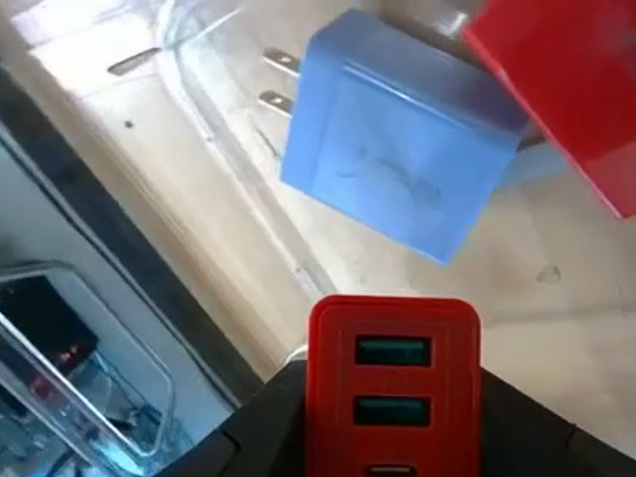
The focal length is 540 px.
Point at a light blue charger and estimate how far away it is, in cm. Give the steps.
Position in the image: (408, 122)
Edge pixels: (299, 85), (497, 184)
Apparent size = sqrt((497 - 299)**2 + (184 - 85)**2) = 221 px
Actual size ~ 5.2 cm
Distance from the camera = focal length * actual size / apparent size = 540 * 5.2 / 221 = 12.7 cm
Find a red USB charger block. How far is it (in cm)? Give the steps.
Position in the image: (393, 345)
Edge pixels: (306, 441), (478, 445)
Apparent size = sqrt((478 - 306)**2 + (445 - 441)**2) = 172 px
Actual size ~ 2.7 cm
Distance from the camera = focal length * actual size / apparent size = 540 * 2.7 / 172 = 8.5 cm
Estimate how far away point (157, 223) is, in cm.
25.4
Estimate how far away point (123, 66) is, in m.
0.196
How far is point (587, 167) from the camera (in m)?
0.110
